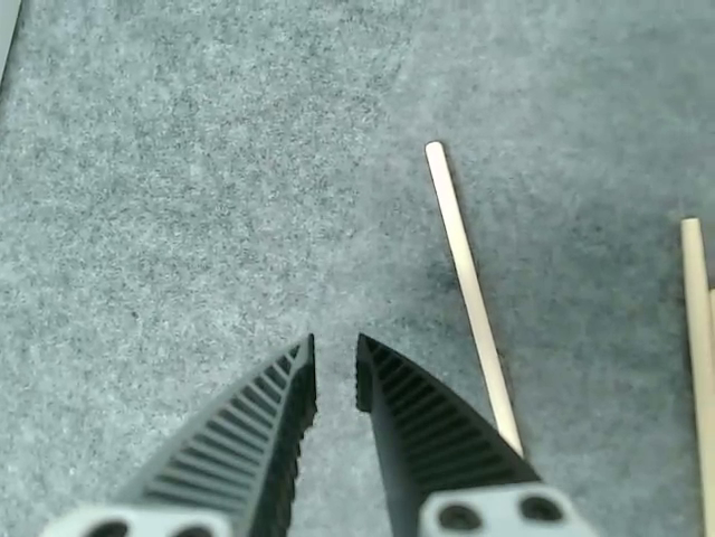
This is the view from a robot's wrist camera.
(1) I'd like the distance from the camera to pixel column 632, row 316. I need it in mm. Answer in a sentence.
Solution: From the viewpoint of this photo, pixel column 632, row 316 is 161 mm away.
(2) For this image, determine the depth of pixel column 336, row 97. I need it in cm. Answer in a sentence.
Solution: The estimated depth of pixel column 336, row 97 from the camera is 17.7 cm.
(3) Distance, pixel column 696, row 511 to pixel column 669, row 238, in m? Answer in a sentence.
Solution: The distance from pixel column 696, row 511 to pixel column 669, row 238 is 0.086 m.
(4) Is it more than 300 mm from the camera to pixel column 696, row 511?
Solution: Nope.
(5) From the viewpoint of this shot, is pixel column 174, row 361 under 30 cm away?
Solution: Yep.
